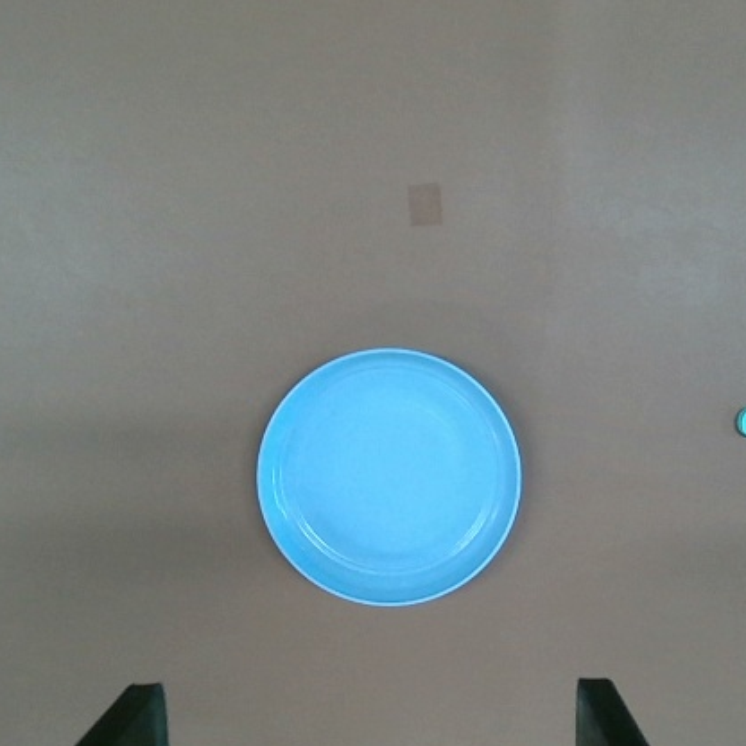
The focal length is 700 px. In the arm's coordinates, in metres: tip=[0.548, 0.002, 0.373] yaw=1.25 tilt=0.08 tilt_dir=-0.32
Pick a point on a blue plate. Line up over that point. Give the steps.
Blue plate: pixel (388, 454)
Where the gripper would land: (406, 431)
Offset right in the picture ~ -0.014 m
Offset up in the picture ~ -0.017 m
Picture right, in the arm's axes = (cos(yaw), sin(yaw)) = (cos(1.25), sin(1.25)) = (0.315, 0.949)
Picture up, in the arm's axes = (-sin(yaw), cos(yaw)) = (-0.949, 0.315)
Move = offset right * picture right + offset up * picture up = -0.014 * (0.315, 0.949) + (-0.017) * (-0.949, 0.315) = (0.012, -0.019) m
Target = tip + move = (0.548, 0.002) + (0.012, -0.019) = (0.560, -0.017) m
Distance to move = sqrt(0.012**2 + (-0.019)**2) = 0.022 m
Lined up before the move (within 0.02 m)? 0.022 >= 0.02, so no
